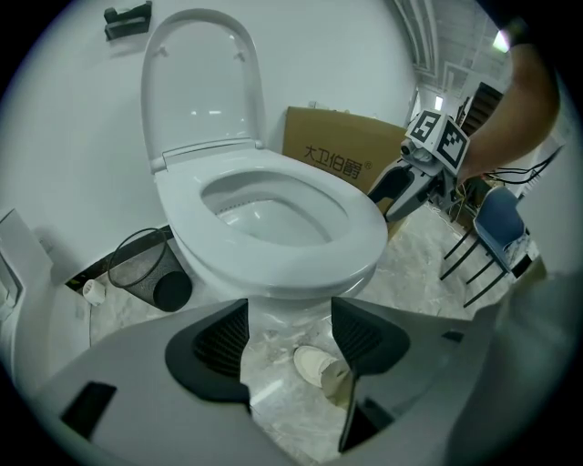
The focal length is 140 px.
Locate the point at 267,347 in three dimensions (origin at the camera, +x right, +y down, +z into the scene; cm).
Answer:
(-8.4, 41.0, 40.9)

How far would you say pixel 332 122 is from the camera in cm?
53.6

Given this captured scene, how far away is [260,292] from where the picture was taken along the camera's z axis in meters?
0.113

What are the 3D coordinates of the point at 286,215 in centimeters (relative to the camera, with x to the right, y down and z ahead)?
(-1.4, -6.1, 45.3)

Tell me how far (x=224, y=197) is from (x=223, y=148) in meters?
0.164

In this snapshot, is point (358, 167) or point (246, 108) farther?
point (358, 167)

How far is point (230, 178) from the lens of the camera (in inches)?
13.56

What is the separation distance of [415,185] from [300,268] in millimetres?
219

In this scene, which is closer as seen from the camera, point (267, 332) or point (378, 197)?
point (378, 197)

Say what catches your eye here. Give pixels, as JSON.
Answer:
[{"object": "white shoe", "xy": [313, 364]}]

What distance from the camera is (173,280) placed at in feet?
1.553

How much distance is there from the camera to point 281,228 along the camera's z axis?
0.465m

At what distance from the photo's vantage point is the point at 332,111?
1.673 ft

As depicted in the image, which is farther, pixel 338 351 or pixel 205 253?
pixel 338 351

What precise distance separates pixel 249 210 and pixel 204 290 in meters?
0.405

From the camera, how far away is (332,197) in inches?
10.76

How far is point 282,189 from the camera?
1.310ft

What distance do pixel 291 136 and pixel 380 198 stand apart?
29.57 inches
